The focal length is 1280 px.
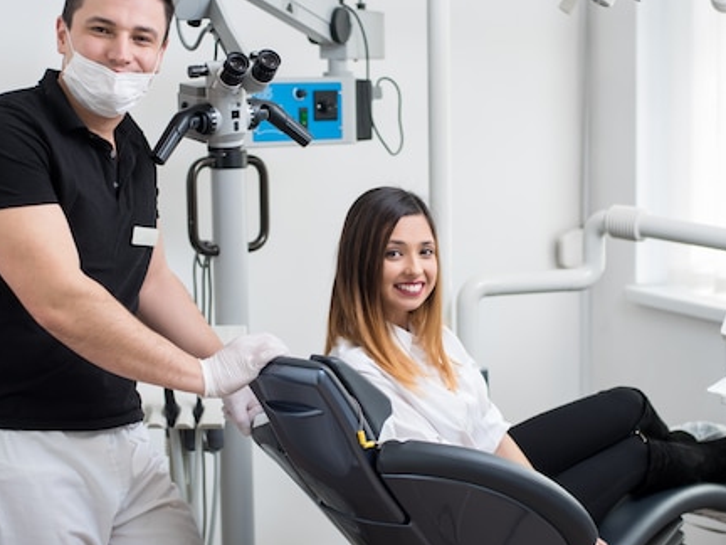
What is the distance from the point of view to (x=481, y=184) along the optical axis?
141 inches

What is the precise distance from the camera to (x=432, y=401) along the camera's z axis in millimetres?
2178

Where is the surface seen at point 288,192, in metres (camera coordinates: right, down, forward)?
(-0.19, -0.21, 3.32)

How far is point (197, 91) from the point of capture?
8.34 ft

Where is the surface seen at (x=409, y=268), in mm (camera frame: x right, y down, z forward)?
(80, -7, 2223)

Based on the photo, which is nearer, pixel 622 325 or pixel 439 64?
pixel 439 64

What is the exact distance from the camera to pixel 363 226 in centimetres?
223

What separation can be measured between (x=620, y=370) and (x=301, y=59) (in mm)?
1283

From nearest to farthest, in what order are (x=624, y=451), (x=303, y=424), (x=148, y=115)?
(x=303, y=424) < (x=624, y=451) < (x=148, y=115)

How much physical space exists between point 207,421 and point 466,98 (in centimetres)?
137

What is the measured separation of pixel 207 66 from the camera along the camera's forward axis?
2.47 metres

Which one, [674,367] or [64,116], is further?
[674,367]

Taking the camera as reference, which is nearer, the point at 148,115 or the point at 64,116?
the point at 64,116

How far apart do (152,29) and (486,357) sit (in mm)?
1871

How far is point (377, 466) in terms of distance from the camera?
1859mm

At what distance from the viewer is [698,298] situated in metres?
3.35

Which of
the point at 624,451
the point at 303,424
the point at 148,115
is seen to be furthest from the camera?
the point at 148,115

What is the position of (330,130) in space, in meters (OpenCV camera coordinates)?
(-0.07, -0.32, 2.91)

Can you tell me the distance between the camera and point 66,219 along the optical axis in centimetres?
194

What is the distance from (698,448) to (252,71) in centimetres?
116

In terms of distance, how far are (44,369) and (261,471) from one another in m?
1.47

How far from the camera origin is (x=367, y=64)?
312 centimetres

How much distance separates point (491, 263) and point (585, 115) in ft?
1.69
